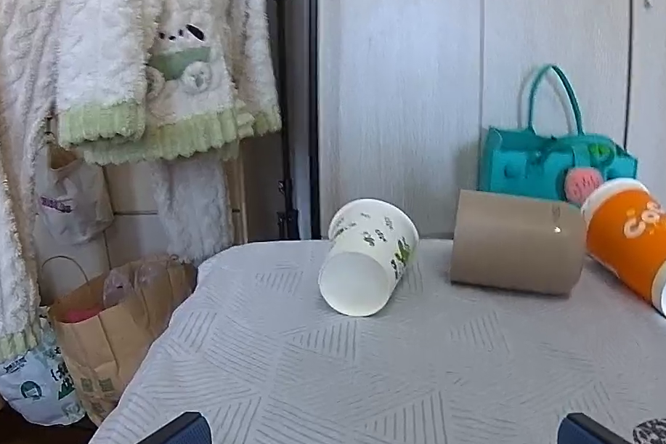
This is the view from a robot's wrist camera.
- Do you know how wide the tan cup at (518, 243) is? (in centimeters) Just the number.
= 7.4
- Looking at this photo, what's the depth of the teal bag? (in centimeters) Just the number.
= 93.3
